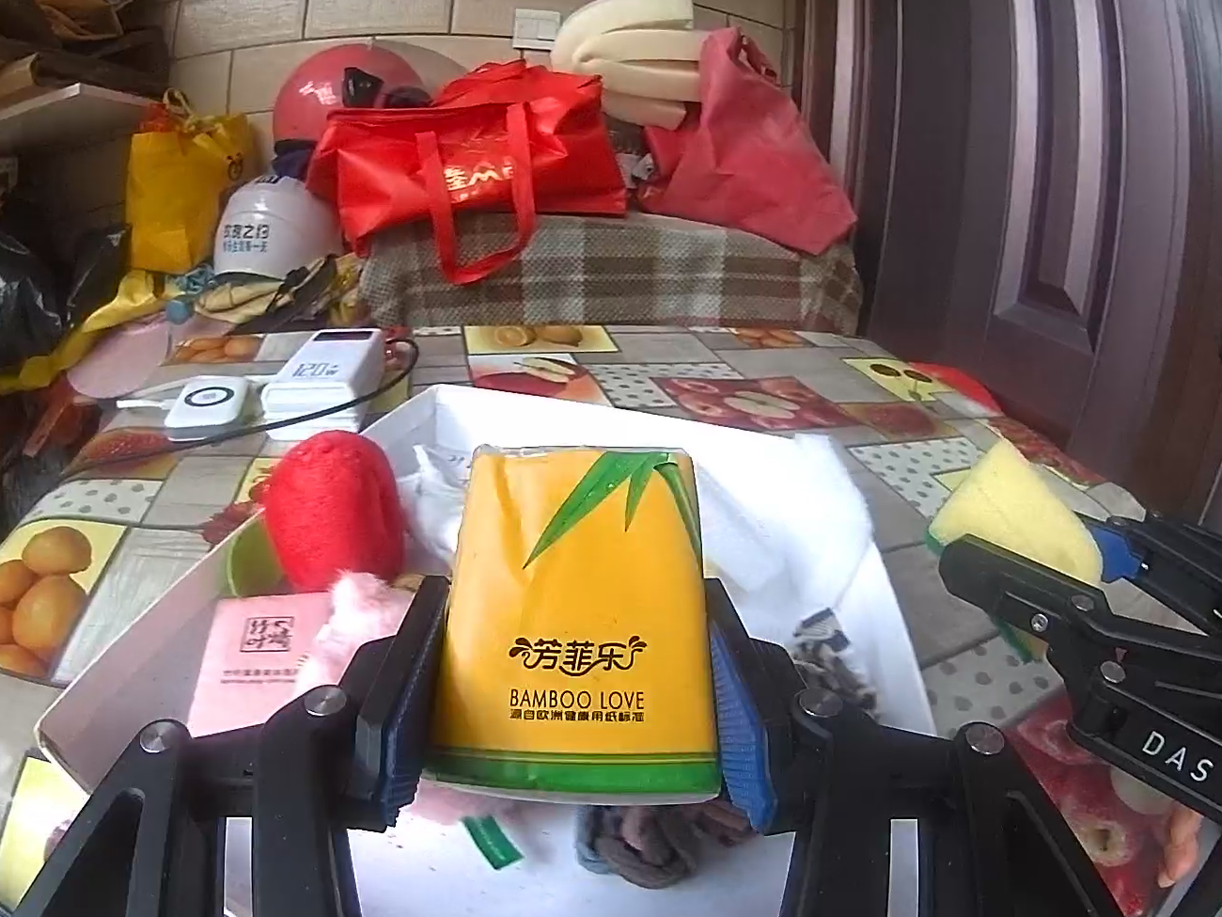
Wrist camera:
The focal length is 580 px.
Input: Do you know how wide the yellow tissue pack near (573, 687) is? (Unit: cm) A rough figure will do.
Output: 5 centimetres
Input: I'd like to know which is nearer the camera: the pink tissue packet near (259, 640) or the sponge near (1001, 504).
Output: the sponge
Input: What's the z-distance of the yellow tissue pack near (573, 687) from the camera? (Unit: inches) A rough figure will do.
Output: 4 inches
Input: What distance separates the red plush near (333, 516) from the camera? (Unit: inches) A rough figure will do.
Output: 8 inches
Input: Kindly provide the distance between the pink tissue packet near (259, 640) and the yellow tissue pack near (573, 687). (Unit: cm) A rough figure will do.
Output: 13 centimetres
